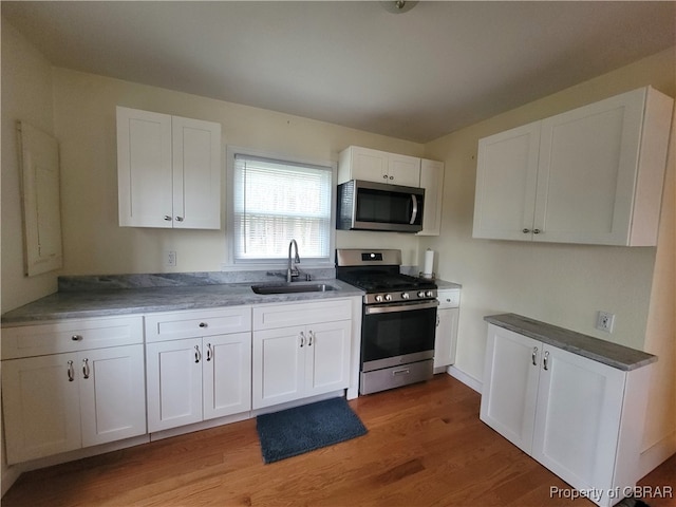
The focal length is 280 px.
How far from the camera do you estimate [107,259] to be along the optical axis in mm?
2123

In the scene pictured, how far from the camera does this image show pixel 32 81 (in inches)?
67.4

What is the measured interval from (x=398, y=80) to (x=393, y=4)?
72 cm

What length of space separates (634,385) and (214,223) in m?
2.71

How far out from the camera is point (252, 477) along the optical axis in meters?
1.63

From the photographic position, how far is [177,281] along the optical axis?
7.57ft

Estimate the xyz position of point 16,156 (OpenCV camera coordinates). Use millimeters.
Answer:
(-1840, -553, 1595)

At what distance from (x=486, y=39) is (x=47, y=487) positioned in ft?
11.2

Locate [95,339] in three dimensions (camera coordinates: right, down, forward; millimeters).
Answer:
(-1412, 501, 1623)

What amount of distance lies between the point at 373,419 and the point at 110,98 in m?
3.13

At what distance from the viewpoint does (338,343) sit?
2.30 meters

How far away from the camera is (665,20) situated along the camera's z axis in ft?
4.38

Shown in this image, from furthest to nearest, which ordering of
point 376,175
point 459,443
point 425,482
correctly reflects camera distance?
point 376,175 → point 459,443 → point 425,482

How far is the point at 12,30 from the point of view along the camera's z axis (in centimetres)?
154

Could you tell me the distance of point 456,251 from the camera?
9.48 feet

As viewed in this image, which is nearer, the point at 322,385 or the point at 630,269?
the point at 630,269

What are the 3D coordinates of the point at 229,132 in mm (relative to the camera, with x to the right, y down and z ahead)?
(-935, -1045, 2408)

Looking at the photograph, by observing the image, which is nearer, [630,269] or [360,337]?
[630,269]

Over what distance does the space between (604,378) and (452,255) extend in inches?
63.1

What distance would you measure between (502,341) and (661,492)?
42.0 inches

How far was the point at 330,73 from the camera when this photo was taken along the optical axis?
1.90 meters

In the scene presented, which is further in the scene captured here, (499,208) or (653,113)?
(499,208)

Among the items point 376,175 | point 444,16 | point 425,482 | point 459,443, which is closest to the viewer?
point 444,16
